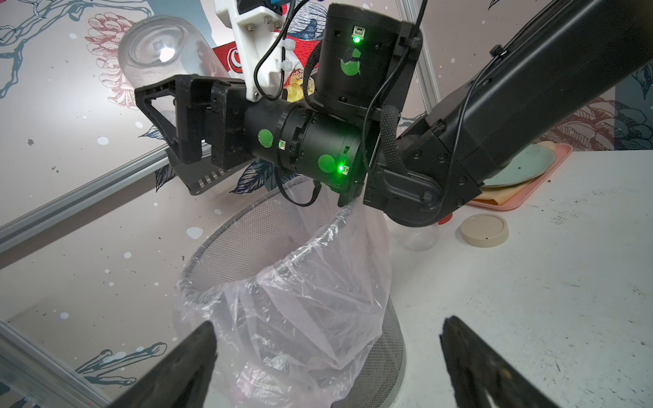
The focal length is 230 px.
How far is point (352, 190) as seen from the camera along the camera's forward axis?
20.4 cm

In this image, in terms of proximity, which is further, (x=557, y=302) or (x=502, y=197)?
(x=502, y=197)

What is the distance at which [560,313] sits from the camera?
1.008ft

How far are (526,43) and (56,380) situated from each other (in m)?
0.850

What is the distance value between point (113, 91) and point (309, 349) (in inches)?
23.46

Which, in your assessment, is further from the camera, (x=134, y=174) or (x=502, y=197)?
(x=502, y=197)

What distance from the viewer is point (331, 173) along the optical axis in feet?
0.625

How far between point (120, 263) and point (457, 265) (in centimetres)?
70.6

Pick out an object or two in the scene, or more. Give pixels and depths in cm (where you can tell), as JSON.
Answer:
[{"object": "pink tray", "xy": [522, 198], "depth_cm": 49.6}, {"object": "mesh bin", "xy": [247, 229]}, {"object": "clear liner", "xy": [300, 300]}, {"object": "upturned clear jar", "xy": [155, 53]}, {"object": "table", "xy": [530, 300], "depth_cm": 33.7}, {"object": "beige lid", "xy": [484, 229], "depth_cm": 46.1}]

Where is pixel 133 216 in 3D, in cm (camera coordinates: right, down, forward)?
(-41.9, 3.4, 50.2)

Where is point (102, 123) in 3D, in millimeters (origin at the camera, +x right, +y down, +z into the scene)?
(-451, -145, 463)

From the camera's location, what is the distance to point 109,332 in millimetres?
505

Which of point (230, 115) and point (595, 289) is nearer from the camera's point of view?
point (230, 115)

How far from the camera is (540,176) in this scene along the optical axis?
519 mm

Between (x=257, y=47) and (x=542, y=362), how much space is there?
451mm

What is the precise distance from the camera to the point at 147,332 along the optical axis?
53.9cm

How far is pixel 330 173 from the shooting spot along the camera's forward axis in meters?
0.191

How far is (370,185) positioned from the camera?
182 millimetres
